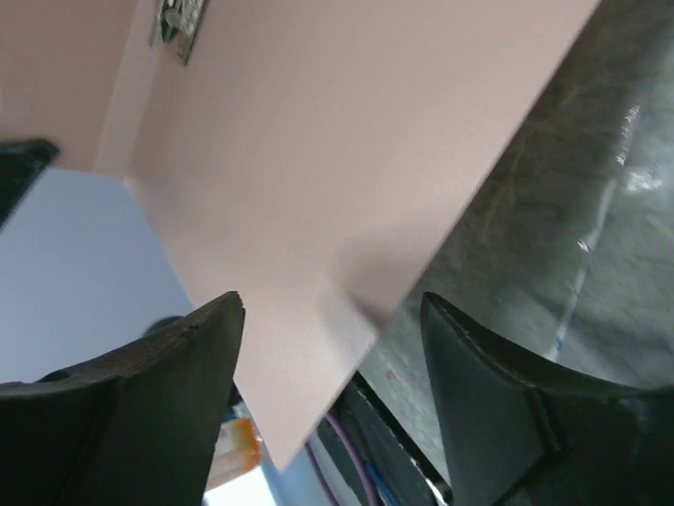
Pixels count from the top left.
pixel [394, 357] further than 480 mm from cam No
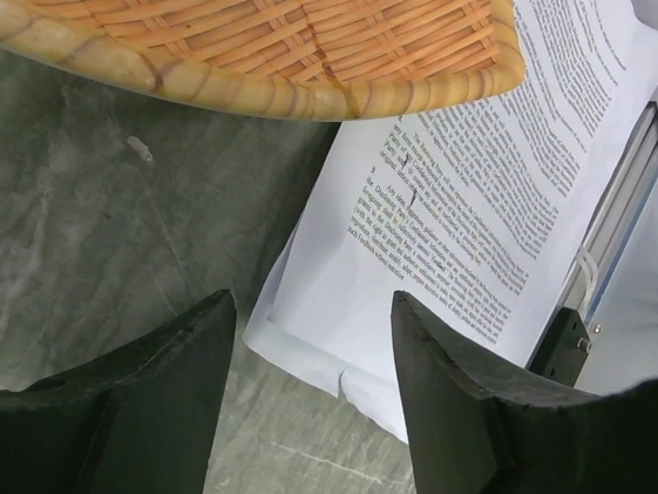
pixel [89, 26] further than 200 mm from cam No
